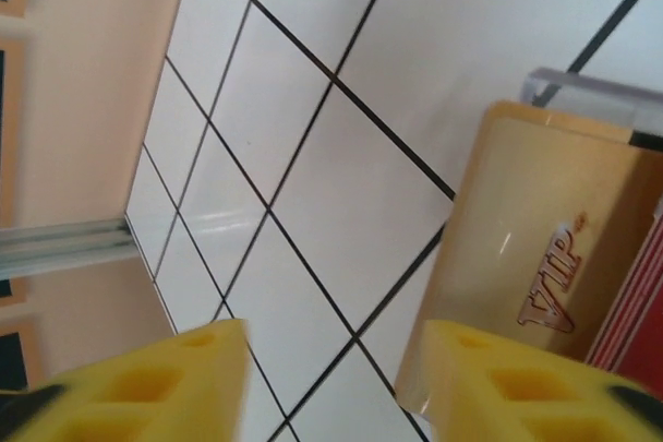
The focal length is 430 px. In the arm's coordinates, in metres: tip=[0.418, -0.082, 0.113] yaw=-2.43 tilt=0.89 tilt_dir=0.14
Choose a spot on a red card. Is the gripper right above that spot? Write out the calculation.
Red card: pixel (648, 300)
Where the gripper would land: (421, 307)
Offset right in the picture ~ 0.048 m
Offset up in the picture ~ 0.009 m
Picture right, in the arm's axes = (cos(yaw), sin(yaw)) = (cos(-2.43), sin(-2.43)) = (-0.757, -0.653)
Picture up, in the arm's axes = (-sin(yaw), cos(yaw)) = (0.653, -0.757)
Move = offset right * picture right + offset up * picture up = 0.048 * (-0.757, -0.653) + 0.009 * (0.653, -0.757) = (-0.030, -0.038) m
New position = tip + move = (0.418, -0.082) + (-0.030, -0.038) = (0.388, -0.120) m
Distance to move = sqrt((-0.030)**2 + (-0.038)**2) = 0.048 m
Lined up (within 0.02 m)? 0.048 >= 0.02, so no
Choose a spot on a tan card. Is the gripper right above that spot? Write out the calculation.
Tan card: pixel (528, 257)
Where the gripper would land: (421, 307)
Offset right in the picture ~ 0.024 m
Offset up in the picture ~ 0.016 m
Picture right, in the arm's axes = (cos(yaw), sin(yaw)) = (cos(-2.43), sin(-2.43)) = (-0.757, -0.653)
Picture up, in the arm's axes = (-sin(yaw), cos(yaw)) = (0.653, -0.757)
Move = offset right * picture right + offset up * picture up = 0.024 * (-0.757, -0.653) + 0.016 * (0.653, -0.757) = (-0.008, -0.028) m
New position = tip + move = (0.418, -0.082) + (-0.008, -0.028) = (0.410, -0.110) m
Distance to move = sqrt((-0.008)**2 + (-0.028)**2) = 0.029 m
Lined up (within 0.02 m)? 0.029 >= 0.02, so no
